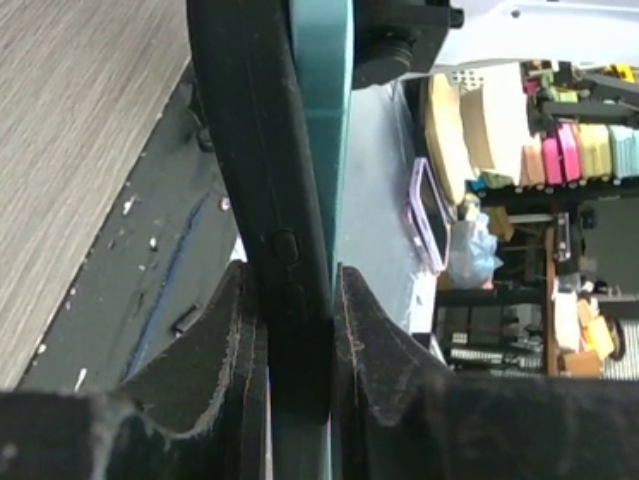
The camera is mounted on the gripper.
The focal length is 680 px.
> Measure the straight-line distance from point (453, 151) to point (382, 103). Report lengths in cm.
14.4 centimetres
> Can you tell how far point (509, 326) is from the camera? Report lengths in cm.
396.1 centimetres
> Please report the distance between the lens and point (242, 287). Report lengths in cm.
12.0 centimetres
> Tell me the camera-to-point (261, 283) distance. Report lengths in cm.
9.9 centimetres
